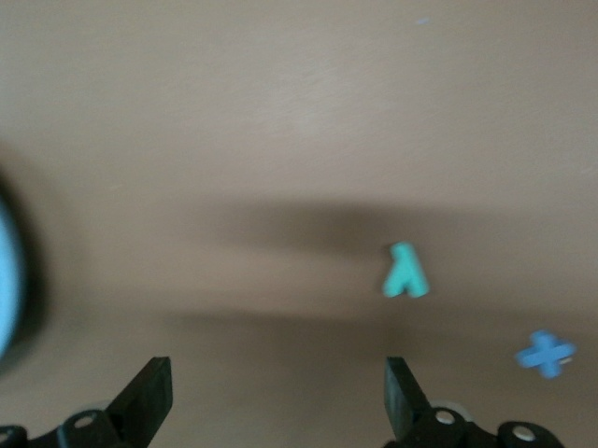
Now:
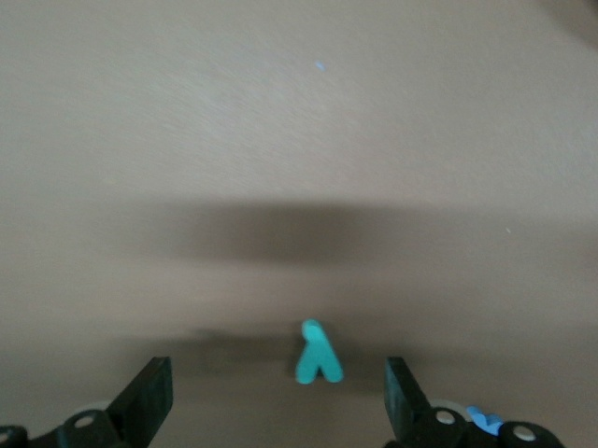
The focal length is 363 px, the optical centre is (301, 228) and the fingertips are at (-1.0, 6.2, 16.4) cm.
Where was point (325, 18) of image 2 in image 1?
out of view
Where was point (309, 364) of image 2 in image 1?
[395, 281]
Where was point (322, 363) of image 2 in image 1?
[408, 281]
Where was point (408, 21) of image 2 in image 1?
out of view
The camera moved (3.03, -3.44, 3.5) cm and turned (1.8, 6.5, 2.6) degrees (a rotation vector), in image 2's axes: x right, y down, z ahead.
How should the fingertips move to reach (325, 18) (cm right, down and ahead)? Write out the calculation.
Match in image 1: out of view, so can't triangulate
Depth by eye ≈ 16.8 cm
Right of the camera = (x - centre x) × depth / focal length = (325 - 301) × 16.8 / 363 = 1.1 cm
Down from the camera = (y - centre y) × depth / focal length = (18 - 228) × 16.8 / 363 = -9.7 cm
Offset = (right, down, depth) - fingertips = (1.1, -9.7, 16.8) - (-1.0, 6.2, 16.4) = (2.1, -15.9, 0.4) cm
Is that point where the fingertips would close? no
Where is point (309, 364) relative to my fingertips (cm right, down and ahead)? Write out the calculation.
Match in image 1: (395, 281)
Lens distortion: small
Corrected for the turn = (395, 281) rotated by (-1.8, -6.5, -2.6) degrees = (355, 288)
Disparity in y = 288 - 364 = -76 px
Pixels from centre = 288 - 228 = 60 px
Depth = (focal length × move down - pixels from centre × move ahead) / disparity = (363 × (-3.44) - 60 × 3.5) / (-76) = (-1248.72 - 210) / (-76) = -1458.72 / (-76) = 19.2 cm
Right of the camera = (x - centre x) × depth / focal length = (309 - 301) × 19.2 / 363 = 0.4 cm
Down from the camera = (y - centre y) × depth / focal length = (364 - 228) × 19.2 / 363 = 7.2 cm
Offset = (right, down, depth) - fingertips = (0.4, 7.2, 19.2) - (-1.0, 6.2, 16.4) = (1.4, 1.0, 2.8) cm
Is that point where the fingertips would close? no
